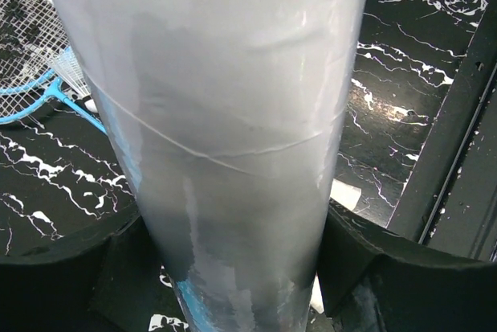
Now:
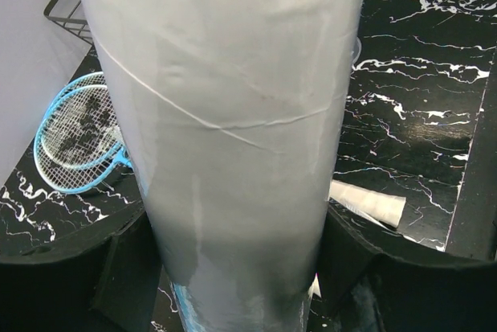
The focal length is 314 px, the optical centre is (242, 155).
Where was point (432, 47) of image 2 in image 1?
[411, 40]
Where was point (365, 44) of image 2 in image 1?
hidden
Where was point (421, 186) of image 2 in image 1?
[373, 178]
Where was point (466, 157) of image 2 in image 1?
[417, 158]
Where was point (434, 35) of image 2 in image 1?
[416, 28]
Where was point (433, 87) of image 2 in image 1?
[404, 83]
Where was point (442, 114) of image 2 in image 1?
[406, 112]
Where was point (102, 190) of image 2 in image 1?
[27, 124]
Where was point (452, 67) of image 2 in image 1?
[424, 67]
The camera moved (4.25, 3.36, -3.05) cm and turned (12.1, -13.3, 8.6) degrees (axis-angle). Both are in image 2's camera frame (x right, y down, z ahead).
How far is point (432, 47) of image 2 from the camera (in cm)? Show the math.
In image 1: (411, 40)
Lens distortion: small
Corrected for the turn = (411, 40) rotated by (-12.1, 13.3, -8.6) degrees = (487, 67)
Disparity in x = 487 - 432 = 55 px
Pixels from centre = 487 - 242 = 245 px
Depth = (focal length * move right - pixels from centre * move ahead) / disparity = (314 * 4.25 - 245 * (-3.05)) / 55 = (1334.5 - (-747.25)) / 55 = 2081.75 / 55 = 37.9 cm
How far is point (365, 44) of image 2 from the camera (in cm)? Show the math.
In image 1: hidden, so can't triangulate
Estimated depth: about 42.2 cm
